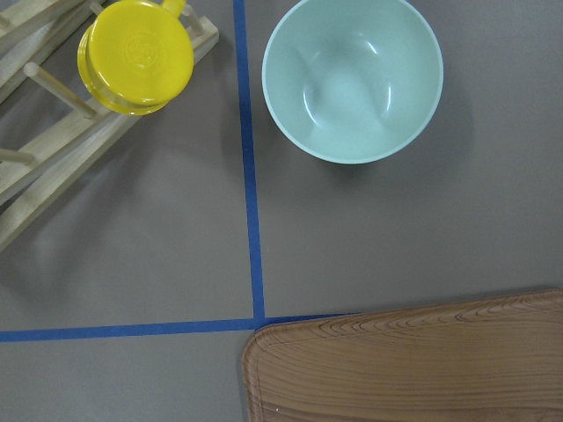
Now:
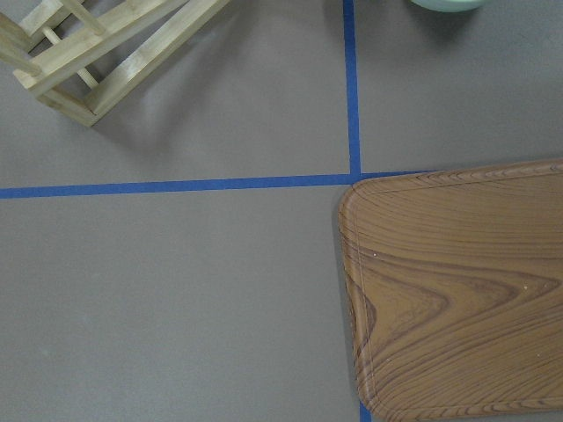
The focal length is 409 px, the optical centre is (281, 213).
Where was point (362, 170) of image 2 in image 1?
[266, 315]
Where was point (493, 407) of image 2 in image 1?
out of view
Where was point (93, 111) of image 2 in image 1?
out of view
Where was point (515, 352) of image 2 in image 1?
out of view
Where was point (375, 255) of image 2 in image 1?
[277, 409]
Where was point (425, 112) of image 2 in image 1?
[329, 253]
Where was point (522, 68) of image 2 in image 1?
[428, 206]
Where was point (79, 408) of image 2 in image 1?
out of view
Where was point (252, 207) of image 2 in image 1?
[153, 355]
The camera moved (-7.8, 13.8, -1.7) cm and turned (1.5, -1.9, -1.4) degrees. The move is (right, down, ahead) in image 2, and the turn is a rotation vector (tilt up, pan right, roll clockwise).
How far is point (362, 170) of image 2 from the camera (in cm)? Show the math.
Same point in image 1: (266, 315)
Lens distortion: small
With the camera's turn undone = (266, 315) rotated by (-1.5, 1.9, 1.4) degrees = (277, 326)
Disparity in y = 326 - 170 = 156 px
Pixels from centre = 326 - 213 = 113 px
Depth = (focal length * move down - pixels from centre * move ahead) / disparity = (409 * 13.8 - 113 * (-1.7)) / 156 = (5644.2 - (-192.1)) / 156 = 5836.3 / 156 = 37.4 cm
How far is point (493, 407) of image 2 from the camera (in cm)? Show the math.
Same point in image 1: out of view, so can't triangulate
Depth by eye ~ 34.7 cm
